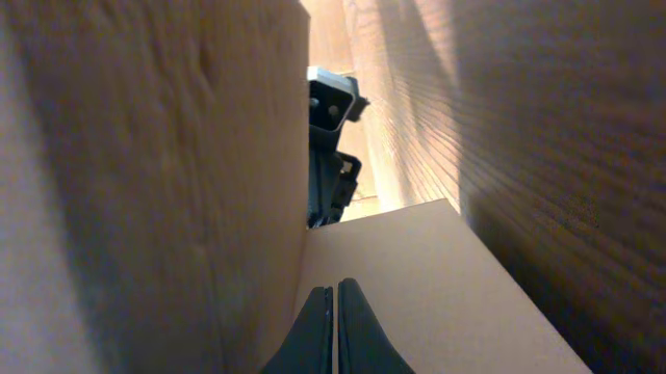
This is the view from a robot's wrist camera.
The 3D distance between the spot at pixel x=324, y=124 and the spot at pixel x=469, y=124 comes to 0.138 meters.
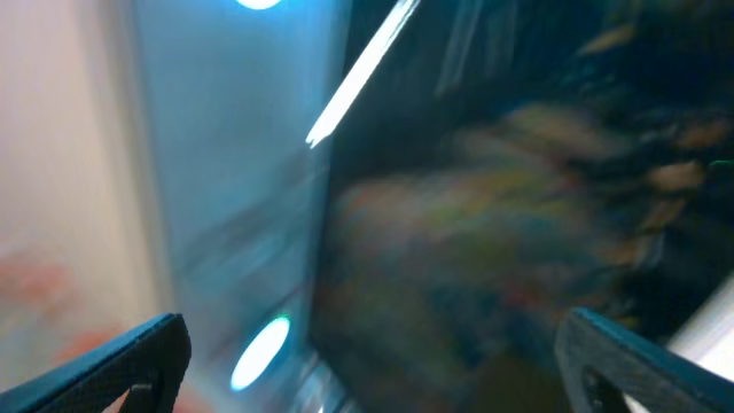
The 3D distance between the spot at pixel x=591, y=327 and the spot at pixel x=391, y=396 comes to 1.974 meters.
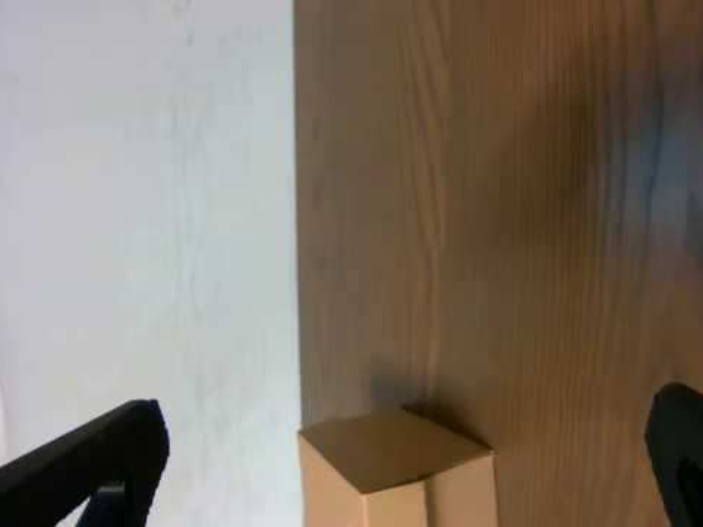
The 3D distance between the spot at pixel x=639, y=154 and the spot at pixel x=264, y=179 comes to 0.511 meters.
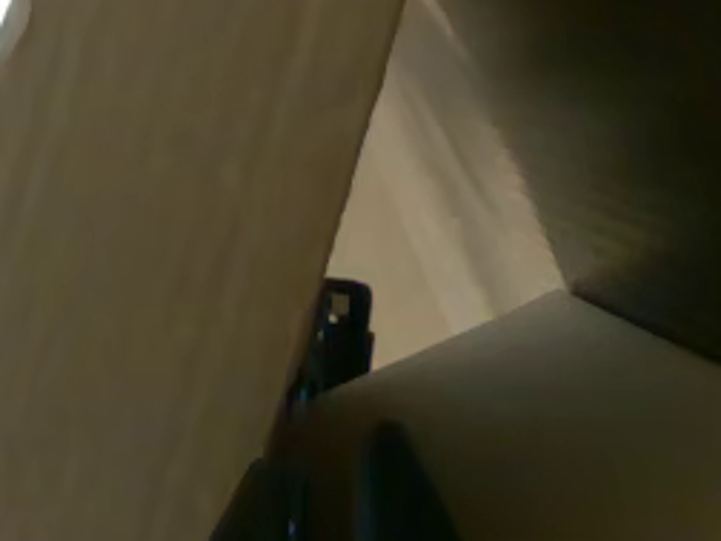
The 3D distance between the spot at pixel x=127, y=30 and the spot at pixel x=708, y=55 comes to 0.075 meters.
